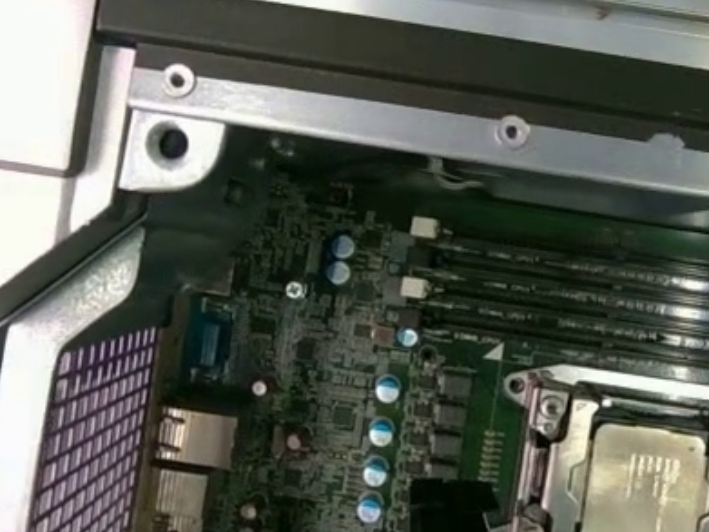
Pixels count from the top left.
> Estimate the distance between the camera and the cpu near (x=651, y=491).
~24.4cm
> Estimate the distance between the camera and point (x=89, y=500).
~19.1cm
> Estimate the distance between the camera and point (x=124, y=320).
~19.2cm
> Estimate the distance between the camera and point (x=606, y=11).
~27.8cm
